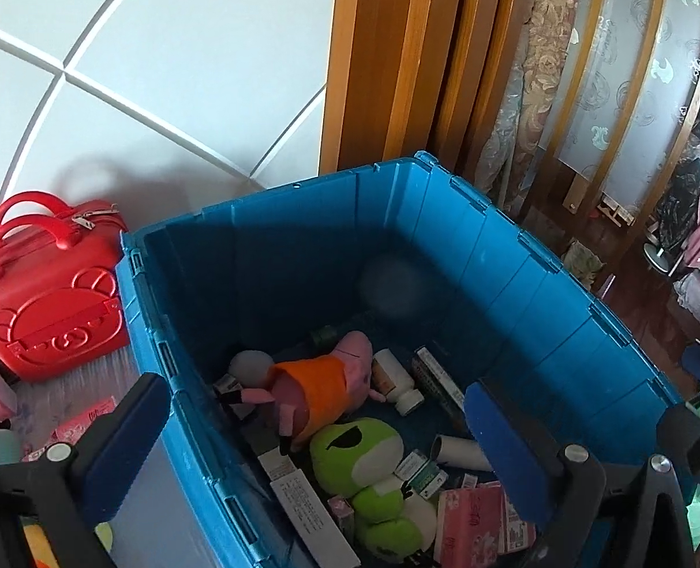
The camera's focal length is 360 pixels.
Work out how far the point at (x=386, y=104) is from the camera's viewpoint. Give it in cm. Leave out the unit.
60.6

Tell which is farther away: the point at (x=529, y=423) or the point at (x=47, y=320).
point at (x=47, y=320)

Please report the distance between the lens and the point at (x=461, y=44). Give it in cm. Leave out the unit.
57.4

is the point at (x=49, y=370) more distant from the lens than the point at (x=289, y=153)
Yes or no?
No.

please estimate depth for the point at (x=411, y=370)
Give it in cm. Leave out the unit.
54.8

